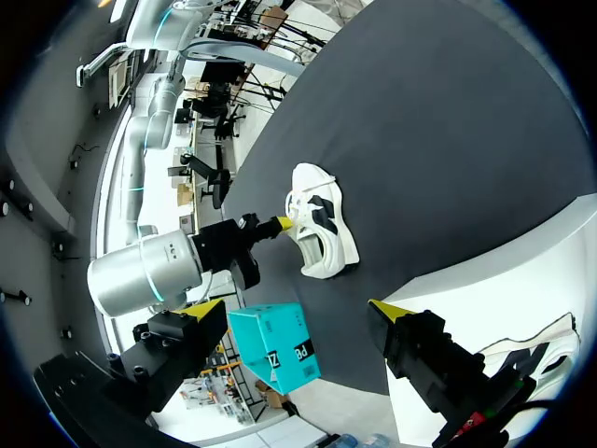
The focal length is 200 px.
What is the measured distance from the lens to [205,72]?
81.2 centimetres

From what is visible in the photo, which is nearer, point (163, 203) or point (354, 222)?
point (354, 222)

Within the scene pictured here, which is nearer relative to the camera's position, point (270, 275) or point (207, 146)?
point (270, 275)

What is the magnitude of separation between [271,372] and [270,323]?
31.0cm

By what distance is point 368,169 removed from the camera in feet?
1.23

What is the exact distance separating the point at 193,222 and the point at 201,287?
43.32 inches

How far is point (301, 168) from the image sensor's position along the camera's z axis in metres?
0.48

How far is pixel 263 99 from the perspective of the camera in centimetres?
231.6

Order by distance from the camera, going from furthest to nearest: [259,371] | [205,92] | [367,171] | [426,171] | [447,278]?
[205,92], [259,371], [367,171], [426,171], [447,278]

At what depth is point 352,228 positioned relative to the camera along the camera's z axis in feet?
1.40

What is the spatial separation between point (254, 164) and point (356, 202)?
563 mm

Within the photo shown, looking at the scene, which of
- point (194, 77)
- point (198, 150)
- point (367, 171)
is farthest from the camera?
point (198, 150)

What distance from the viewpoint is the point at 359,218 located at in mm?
407

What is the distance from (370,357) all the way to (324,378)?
25.5cm

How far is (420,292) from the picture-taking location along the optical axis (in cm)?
19.3

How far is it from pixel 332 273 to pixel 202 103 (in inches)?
137.76

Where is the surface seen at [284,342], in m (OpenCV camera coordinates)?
(-0.039, 0.342, 0.525)

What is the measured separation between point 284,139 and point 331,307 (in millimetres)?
542

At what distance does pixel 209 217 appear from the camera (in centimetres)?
325.3

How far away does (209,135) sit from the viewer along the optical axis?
388.7cm

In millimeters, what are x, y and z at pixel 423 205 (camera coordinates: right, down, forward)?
(218, -40, 290)

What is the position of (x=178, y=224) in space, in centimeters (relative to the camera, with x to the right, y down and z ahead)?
(-209.1, -7.6, 304.0)

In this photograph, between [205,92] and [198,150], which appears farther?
[198,150]
